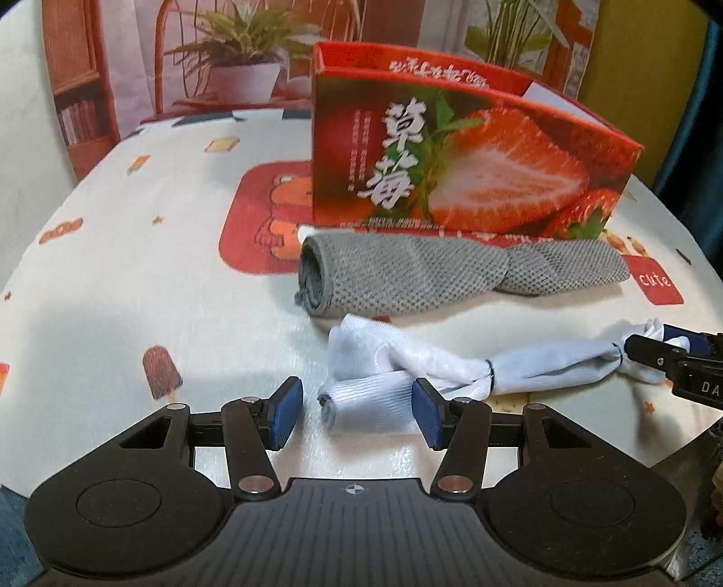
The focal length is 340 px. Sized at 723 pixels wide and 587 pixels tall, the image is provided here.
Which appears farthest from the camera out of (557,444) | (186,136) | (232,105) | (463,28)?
(232,105)

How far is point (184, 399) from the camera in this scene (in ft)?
0.549

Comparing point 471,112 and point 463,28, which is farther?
point 463,28

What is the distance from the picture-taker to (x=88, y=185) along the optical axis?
31.5cm

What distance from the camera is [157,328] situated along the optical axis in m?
0.195

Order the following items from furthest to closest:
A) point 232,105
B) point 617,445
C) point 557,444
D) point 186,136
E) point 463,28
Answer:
point 232,105 > point 463,28 > point 186,136 > point 617,445 > point 557,444

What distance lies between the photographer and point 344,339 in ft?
0.516

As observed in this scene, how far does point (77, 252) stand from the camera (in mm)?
236

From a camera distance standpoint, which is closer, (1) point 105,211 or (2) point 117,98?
(1) point 105,211

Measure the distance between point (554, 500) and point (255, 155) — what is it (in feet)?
1.336

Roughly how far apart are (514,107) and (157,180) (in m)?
0.361

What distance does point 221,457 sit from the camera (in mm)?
147

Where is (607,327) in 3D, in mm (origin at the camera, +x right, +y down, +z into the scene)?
(214, 19, 226)

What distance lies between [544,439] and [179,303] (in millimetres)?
222

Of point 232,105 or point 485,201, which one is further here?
point 232,105

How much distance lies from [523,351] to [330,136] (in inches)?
7.35

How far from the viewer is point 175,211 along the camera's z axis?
10.96 inches

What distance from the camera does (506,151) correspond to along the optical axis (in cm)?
22.1

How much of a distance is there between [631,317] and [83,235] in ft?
1.756

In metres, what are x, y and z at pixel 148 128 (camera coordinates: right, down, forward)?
(-0.359, -0.308, 0.447)

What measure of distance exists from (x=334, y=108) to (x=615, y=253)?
0.281m

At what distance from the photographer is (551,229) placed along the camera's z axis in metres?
0.286

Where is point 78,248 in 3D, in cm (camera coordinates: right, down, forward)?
(-26.5, -5.4, 24.0)
